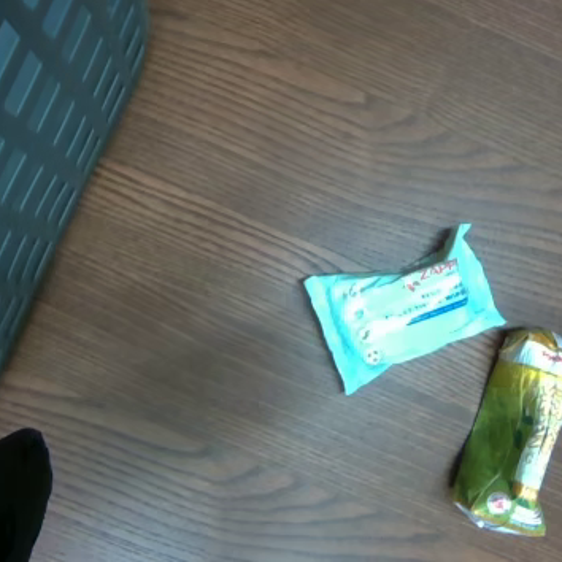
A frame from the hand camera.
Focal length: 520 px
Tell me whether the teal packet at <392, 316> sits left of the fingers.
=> no
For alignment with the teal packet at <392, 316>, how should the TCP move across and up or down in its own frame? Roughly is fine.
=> It's 5cm right and 11cm down.
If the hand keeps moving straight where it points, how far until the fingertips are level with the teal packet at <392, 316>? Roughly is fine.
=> Around 23cm forward.
